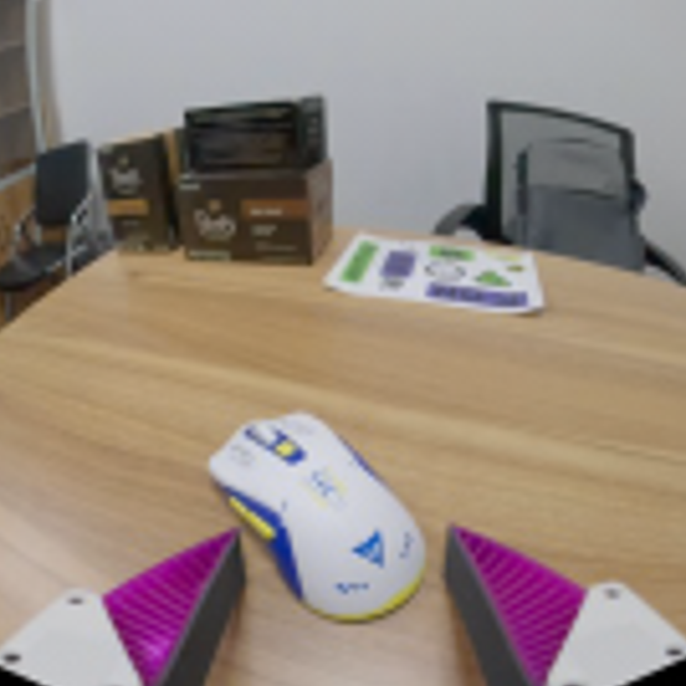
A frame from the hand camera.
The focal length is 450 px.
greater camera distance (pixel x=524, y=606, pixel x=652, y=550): Pixel x=652, y=550.
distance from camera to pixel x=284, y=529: 0.174m.
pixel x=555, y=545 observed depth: 0.187m.
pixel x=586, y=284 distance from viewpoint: 0.416m.
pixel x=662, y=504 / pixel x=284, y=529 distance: 0.211m.
